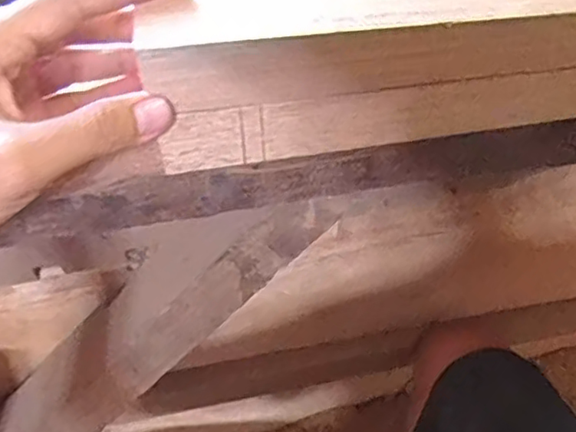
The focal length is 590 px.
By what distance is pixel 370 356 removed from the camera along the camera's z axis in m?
0.749

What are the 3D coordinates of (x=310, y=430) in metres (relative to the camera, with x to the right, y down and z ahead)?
(0.034, 0.301, 0.843)

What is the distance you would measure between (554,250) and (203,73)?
55.8 centimetres

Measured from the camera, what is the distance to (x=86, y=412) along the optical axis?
0.527 metres

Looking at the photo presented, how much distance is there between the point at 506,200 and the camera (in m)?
0.601

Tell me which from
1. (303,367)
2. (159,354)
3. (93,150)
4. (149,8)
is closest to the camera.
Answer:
(93,150)

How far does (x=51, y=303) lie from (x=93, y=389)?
108 millimetres

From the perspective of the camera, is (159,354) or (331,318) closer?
(159,354)

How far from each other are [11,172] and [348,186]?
0.183 m

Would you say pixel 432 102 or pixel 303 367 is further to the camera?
pixel 303 367

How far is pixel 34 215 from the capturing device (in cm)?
32.3

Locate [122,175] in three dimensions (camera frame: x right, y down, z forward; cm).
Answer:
(-8.4, -2.1, 31.5)

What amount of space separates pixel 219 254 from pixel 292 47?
7.59 inches

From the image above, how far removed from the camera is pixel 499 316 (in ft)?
2.401

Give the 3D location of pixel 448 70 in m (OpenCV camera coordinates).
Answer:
(0.083, -0.075, 0.294)

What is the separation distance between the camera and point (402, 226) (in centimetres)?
59.3

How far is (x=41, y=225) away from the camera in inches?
12.90

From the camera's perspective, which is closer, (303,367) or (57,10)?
(57,10)

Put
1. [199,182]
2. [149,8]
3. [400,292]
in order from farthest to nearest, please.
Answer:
[400,292] → [199,182] → [149,8]

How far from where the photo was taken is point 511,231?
639 millimetres

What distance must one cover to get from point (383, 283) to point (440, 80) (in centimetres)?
39.3

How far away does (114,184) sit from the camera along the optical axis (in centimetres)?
31.9

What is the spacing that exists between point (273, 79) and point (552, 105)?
0.166 meters
